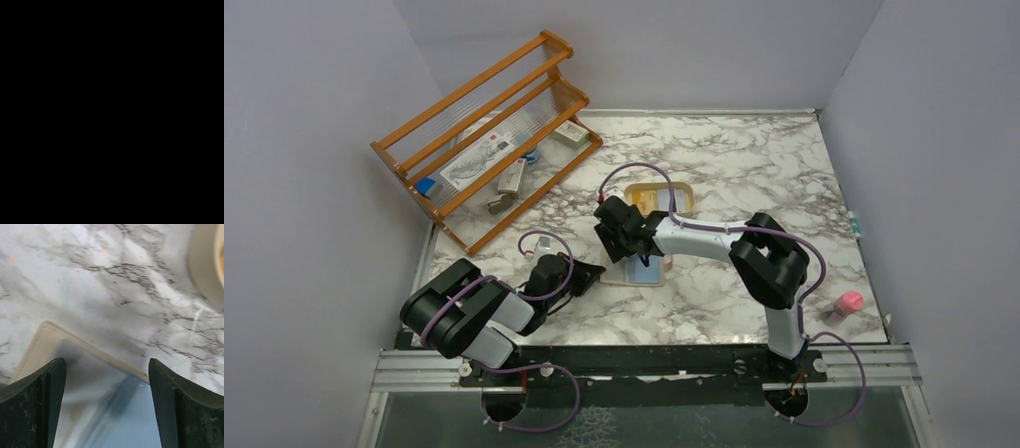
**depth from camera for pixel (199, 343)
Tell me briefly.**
6.3 inches.

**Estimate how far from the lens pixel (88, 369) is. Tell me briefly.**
It's 6.3 inches away.

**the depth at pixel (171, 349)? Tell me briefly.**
It's 6.3 inches away.

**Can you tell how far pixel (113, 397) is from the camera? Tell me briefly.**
Somewhere near 6.6 inches.

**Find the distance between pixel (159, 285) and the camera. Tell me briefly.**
Maybe 5.8 inches.

